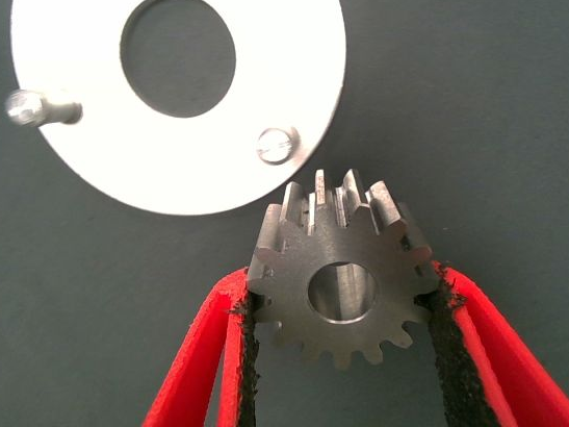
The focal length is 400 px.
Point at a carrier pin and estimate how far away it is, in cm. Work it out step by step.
Pixel: (278, 145)
Edges: (267, 163), (283, 130)
Size in pixels = √((283 - 267)² + (163 - 130)²) = 37 px
Physical size ≈ 1.5 cm
Distance from the camera = focal length × physical size / size in pixels = 400 × 1.5 / 37 = 16.2 cm
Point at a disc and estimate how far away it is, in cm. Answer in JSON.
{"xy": [95, 150], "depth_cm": 17.1}
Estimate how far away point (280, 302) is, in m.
0.085
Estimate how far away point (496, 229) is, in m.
0.186
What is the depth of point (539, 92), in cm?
17.1
